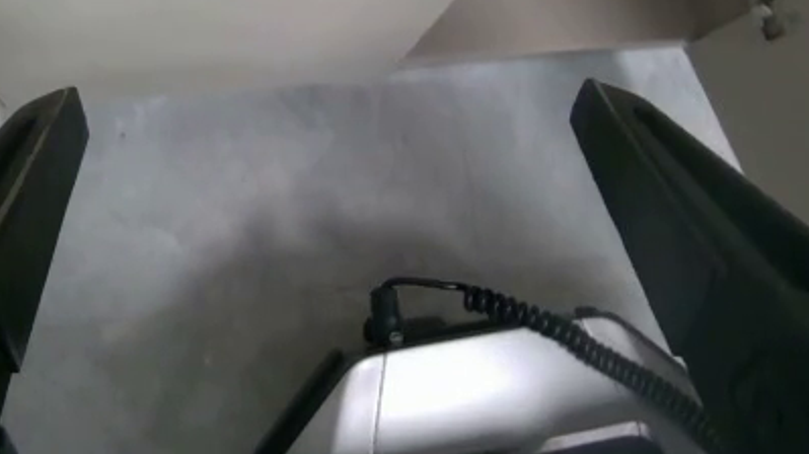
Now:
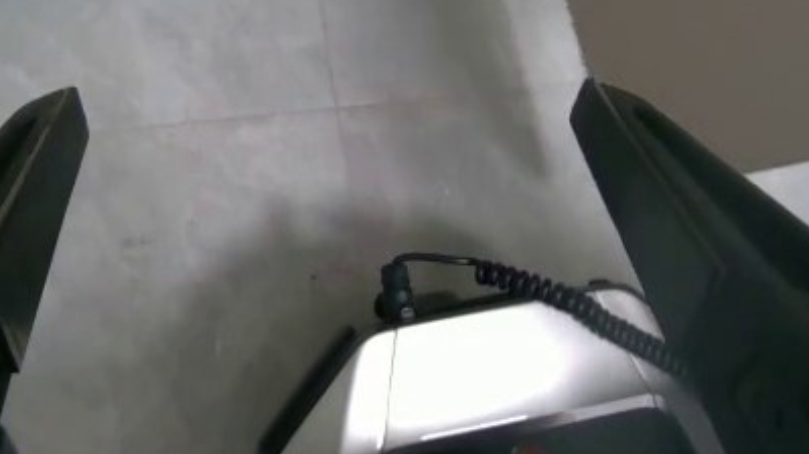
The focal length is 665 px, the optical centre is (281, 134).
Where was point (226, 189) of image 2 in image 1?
hidden
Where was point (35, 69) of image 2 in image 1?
[184, 237]
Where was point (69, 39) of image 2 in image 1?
[218, 203]
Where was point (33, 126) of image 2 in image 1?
on the gripper
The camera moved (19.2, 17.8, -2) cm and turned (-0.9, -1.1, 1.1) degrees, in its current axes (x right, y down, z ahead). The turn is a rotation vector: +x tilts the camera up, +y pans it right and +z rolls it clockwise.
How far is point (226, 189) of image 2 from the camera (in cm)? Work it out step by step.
Match in image 1: hidden, so can't triangulate
Depth by eye ≈ 76.0 cm
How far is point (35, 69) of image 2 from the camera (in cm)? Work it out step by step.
Match in image 1: (184, 237)
Lens distortion: small
With the camera's turn undone = (184, 237) rotated by (0.9, 1.1, -1.1) degrees = (199, 228)
Parallax in x = 199 - 35 = 164 px
Pixels from centre = 199 - 281 = -82 px
Depth = (focal length × move right - pixels from centre × move ahead) / parallax = (665 × 19.2 - (-82) × (-2)) / 164 = (12768 - 164) / 164 = 12604 / 164 = 76.9 cm
